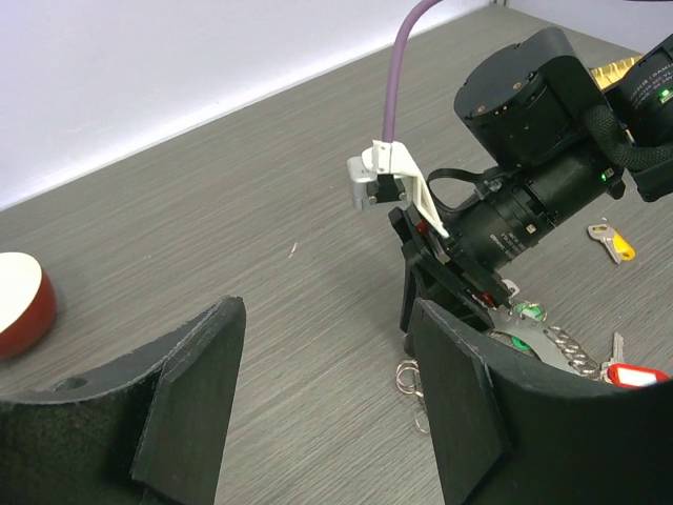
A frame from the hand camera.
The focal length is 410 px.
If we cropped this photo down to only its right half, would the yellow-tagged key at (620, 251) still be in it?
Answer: yes
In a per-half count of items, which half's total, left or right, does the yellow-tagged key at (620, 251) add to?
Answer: right
